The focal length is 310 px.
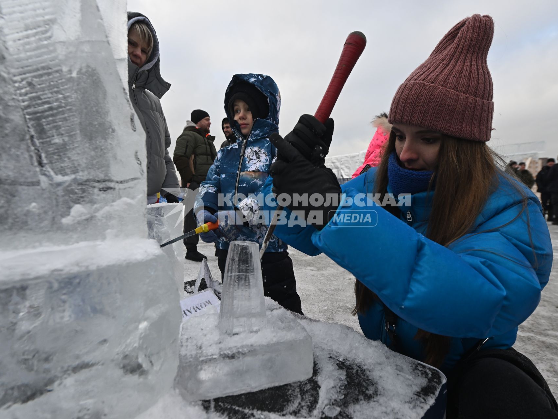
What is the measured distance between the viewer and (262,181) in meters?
2.02

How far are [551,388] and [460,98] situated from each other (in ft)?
5.35

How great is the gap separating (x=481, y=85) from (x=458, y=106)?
0.12 meters

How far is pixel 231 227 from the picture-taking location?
2009mm

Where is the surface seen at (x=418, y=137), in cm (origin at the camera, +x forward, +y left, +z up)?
(105, -48, 25)

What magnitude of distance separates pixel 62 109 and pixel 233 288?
0.48 m

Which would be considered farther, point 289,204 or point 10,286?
point 289,204

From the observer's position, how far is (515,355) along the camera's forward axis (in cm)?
82

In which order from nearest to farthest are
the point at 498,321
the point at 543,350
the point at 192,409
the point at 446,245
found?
1. the point at 192,409
2. the point at 498,321
3. the point at 446,245
4. the point at 543,350

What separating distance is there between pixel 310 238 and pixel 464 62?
2.58 ft

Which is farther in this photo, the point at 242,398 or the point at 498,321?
the point at 498,321

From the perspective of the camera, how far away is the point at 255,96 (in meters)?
2.14

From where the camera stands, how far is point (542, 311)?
2558 millimetres

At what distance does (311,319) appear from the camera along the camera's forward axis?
3.24 ft

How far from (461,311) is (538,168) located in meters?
16.0

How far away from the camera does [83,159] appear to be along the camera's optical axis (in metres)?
0.54

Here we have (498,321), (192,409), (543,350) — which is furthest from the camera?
(543,350)

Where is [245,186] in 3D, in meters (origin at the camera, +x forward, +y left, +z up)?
(2.05, 0.22, 0.15)

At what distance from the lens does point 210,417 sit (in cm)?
56

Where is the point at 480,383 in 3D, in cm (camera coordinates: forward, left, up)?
(74, -49, -42)

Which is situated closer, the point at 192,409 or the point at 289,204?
the point at 192,409

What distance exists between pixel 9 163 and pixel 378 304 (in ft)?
3.47

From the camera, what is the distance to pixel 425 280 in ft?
2.27
